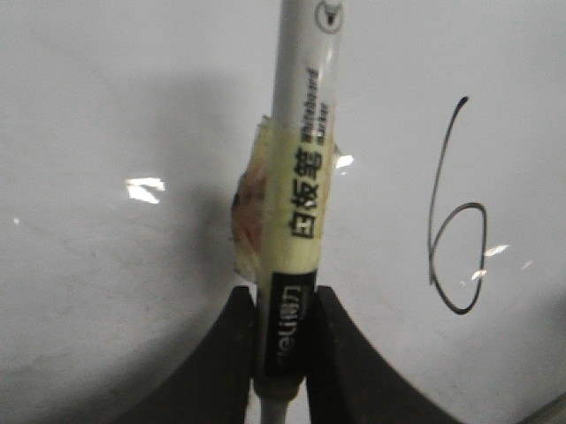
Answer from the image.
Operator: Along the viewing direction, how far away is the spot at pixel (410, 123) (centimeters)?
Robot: 17.6 centimeters
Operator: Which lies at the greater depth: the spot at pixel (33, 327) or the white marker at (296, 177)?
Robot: the spot at pixel (33, 327)
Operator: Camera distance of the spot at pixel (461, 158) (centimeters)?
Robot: 19.3 centimeters
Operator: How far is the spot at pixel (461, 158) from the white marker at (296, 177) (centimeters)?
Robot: 13.0 centimeters
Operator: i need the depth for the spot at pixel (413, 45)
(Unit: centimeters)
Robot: 17.2 centimeters
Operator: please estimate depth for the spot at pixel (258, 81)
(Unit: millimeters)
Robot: 143 millimeters
